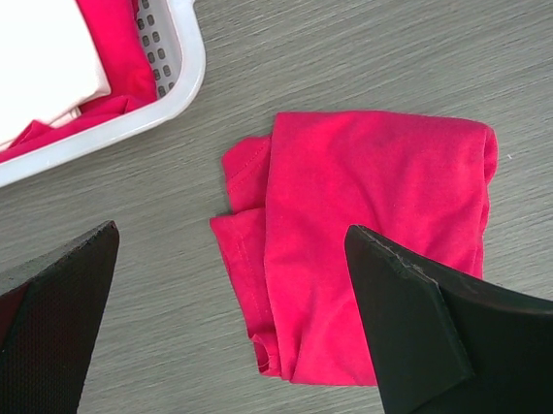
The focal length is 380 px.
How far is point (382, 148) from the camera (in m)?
0.263
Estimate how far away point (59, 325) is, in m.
0.098
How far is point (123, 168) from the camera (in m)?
0.336
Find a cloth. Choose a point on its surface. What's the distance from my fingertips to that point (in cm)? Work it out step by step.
Where the fingertips would meet: pixel (234, 230), depth ≈ 14.9 cm
Cloth: pixel (409, 176), depth ≈ 25.3 cm
Forward = object depth − fingertip depth = 25.3 − 14.9 = 10.4 cm
Right of the fingertips ≈ 11.4 cm
Down from the fingertips ≈ -2.3 cm
Distance = √(forward² + right² + down²) = √(10.4² + 11.4² + (-2.3)²) = 15.6 cm
